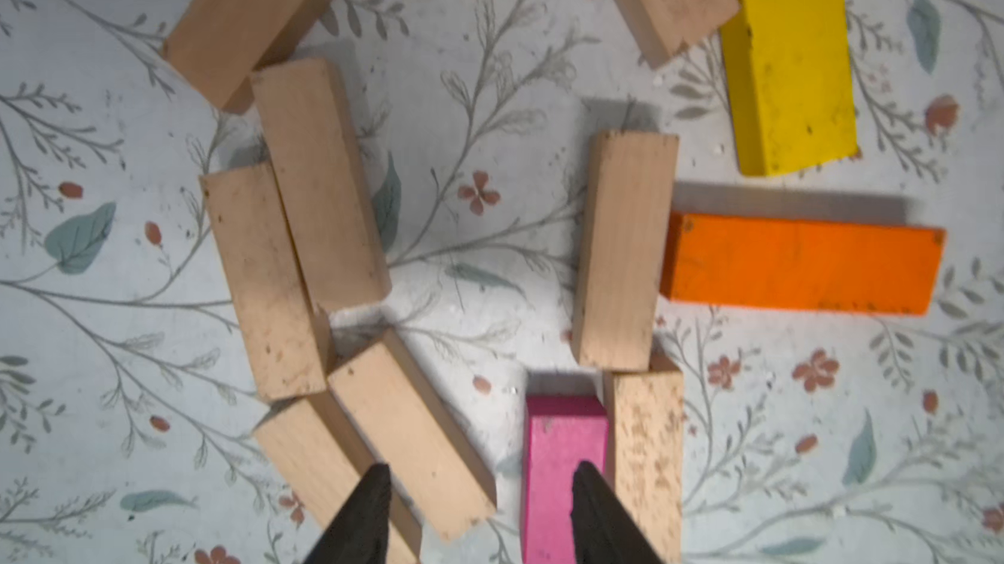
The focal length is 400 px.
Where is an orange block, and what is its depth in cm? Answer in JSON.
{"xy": [736, 260], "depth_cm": 13.2}
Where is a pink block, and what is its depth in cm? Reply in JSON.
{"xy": [568, 427], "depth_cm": 14.3}
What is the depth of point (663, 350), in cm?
15.3
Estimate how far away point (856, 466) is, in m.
0.161
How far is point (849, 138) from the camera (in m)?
0.125
